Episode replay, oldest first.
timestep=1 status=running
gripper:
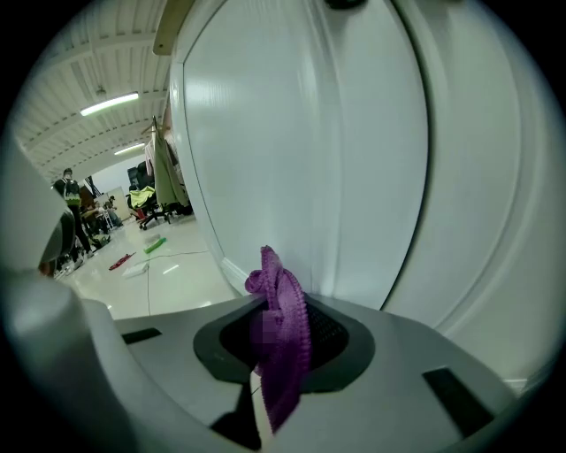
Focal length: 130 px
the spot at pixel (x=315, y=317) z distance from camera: 0.074 m
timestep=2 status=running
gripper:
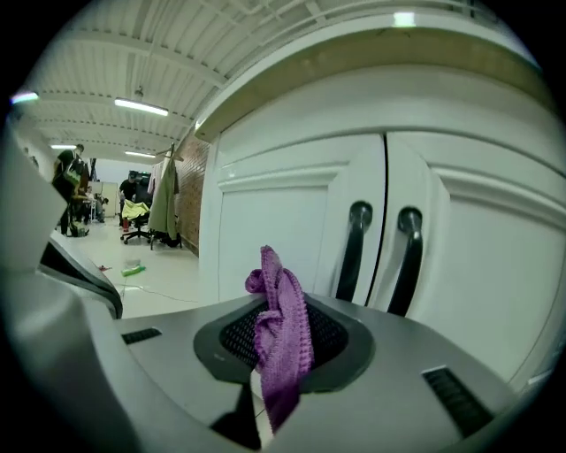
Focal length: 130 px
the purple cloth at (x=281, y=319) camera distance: 0.071 m
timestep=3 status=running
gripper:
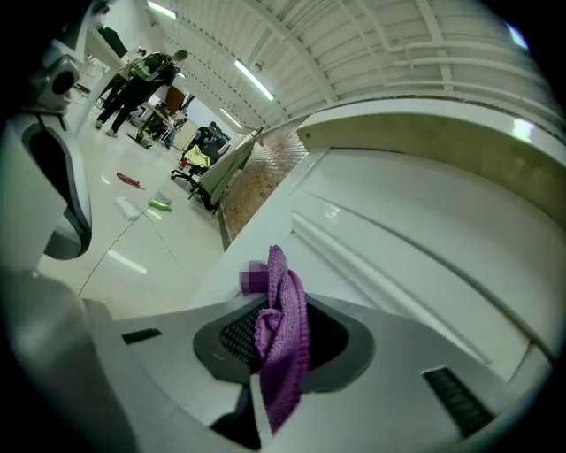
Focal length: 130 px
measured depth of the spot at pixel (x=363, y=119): 0.111 m
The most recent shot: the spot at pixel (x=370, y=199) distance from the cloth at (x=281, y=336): 0.128 m
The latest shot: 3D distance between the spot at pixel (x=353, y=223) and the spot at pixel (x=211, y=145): 3.132 m
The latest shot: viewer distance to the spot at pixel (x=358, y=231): 0.105 m
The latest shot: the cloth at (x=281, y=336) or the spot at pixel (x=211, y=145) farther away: the spot at pixel (x=211, y=145)
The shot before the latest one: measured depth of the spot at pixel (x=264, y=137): 0.160 m
